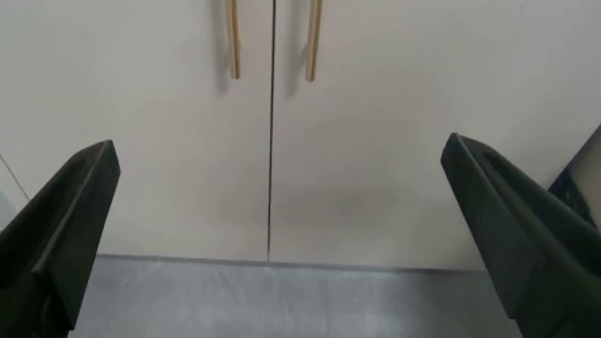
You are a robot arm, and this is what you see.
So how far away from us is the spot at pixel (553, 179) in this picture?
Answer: 65.6 centimeters
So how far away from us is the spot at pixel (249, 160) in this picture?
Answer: 59.5 centimeters
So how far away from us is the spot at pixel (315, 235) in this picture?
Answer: 74.6 centimeters
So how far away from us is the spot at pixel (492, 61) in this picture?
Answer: 48.9 centimeters
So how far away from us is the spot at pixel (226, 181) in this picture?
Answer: 62.8 centimeters
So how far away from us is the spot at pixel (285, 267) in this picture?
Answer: 92.4 centimeters
